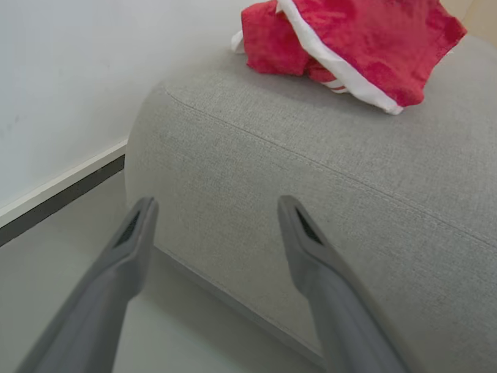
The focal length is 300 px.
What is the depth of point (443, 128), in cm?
30.0
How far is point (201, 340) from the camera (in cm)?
44.8
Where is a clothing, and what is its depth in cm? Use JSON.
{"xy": [357, 27], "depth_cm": 28.1}
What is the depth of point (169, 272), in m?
0.530
